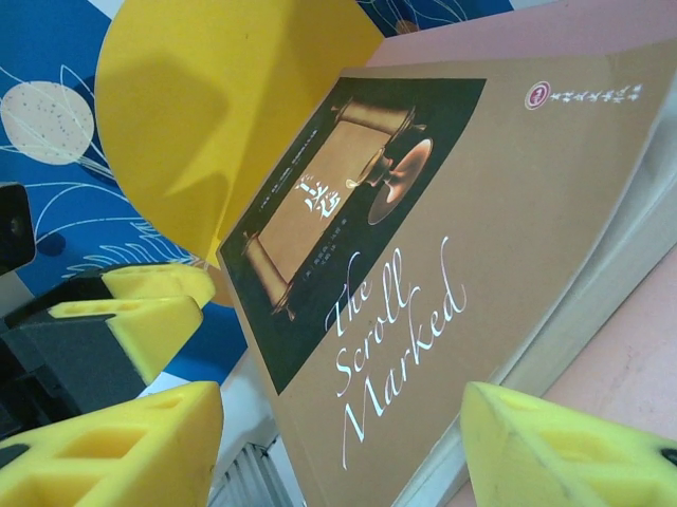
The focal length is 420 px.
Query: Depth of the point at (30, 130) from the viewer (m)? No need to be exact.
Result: 0.52m or so.
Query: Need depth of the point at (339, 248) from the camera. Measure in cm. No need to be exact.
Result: The point at (339, 248) sits about 18cm away.
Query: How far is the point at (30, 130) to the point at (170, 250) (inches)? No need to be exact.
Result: approx 9in
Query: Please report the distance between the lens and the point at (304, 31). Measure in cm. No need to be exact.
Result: 26cm or so.
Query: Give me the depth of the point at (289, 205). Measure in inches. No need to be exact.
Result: Maybe 9in.
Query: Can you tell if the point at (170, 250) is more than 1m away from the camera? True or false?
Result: False
